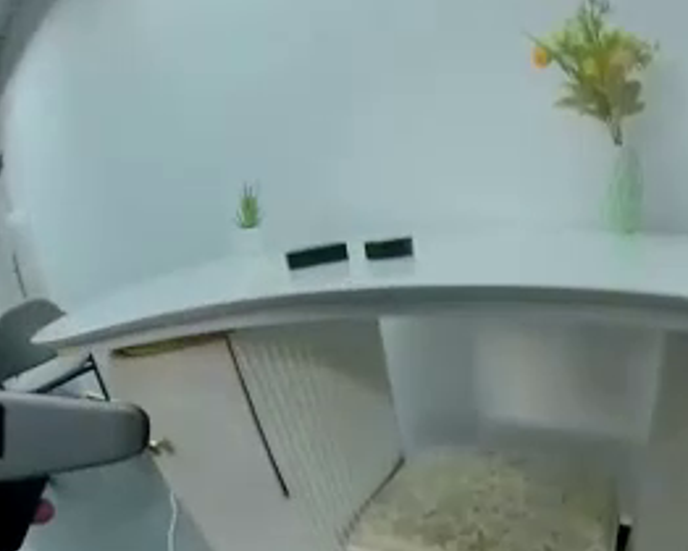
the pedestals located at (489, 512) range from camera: 41 cm
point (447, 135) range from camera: 78 cm
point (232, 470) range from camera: 50 cm
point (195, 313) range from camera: 39 cm
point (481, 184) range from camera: 75 cm
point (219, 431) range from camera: 48 cm
